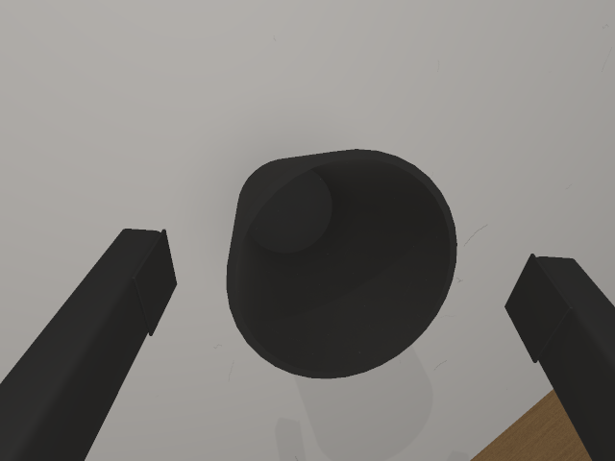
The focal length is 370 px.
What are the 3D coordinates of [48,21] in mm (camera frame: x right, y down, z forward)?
(-120, -97, 172)

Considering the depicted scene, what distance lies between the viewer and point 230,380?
252 millimetres

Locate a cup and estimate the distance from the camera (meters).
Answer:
[338,260], 0.209 meters

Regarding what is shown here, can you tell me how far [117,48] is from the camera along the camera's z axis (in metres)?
0.18

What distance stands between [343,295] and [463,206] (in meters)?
0.13

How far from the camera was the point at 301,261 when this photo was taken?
0.22 m

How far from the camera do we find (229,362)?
0.814 feet

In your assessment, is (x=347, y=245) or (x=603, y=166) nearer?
(x=347, y=245)

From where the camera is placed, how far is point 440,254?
0.15 m

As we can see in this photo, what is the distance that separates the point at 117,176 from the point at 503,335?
1.017ft

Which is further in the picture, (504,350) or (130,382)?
(504,350)

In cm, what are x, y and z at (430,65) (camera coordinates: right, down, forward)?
(7.5, -10.1, 22.8)

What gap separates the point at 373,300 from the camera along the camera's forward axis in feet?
0.57

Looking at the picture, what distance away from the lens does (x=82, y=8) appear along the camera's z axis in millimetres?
174

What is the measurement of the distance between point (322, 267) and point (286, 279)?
0.02 metres

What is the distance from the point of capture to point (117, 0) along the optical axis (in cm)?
17.7

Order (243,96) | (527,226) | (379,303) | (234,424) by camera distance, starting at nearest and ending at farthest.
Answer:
(379,303), (243,96), (234,424), (527,226)

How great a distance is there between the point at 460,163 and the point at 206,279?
0.605 feet
